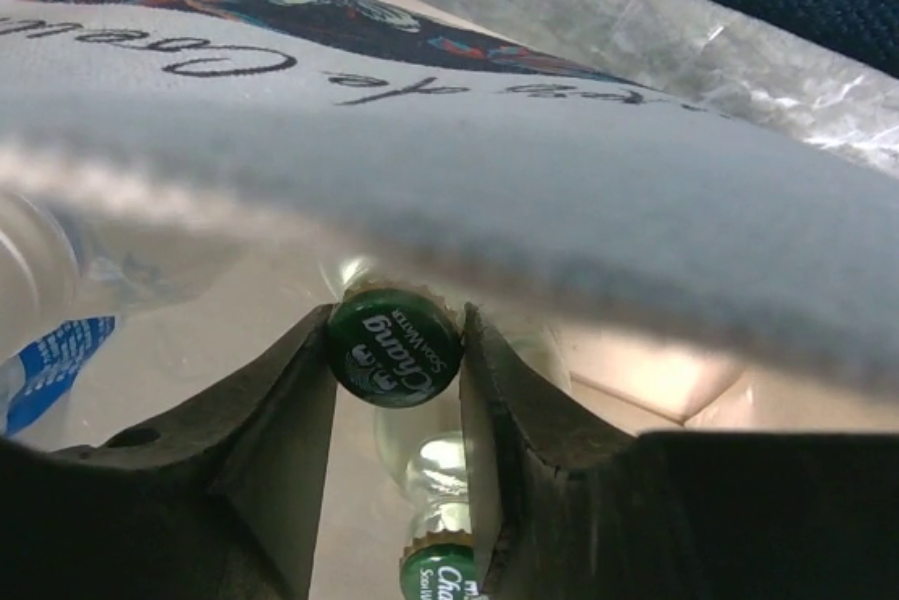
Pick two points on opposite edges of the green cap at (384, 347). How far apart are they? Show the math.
Real size ≈ 2.7 cm
Endpoints: (327, 347), (461, 347)
Size in the image = 461 - 327 = 134 px
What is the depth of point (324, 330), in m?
0.128
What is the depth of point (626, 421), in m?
0.302
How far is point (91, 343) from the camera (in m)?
0.165
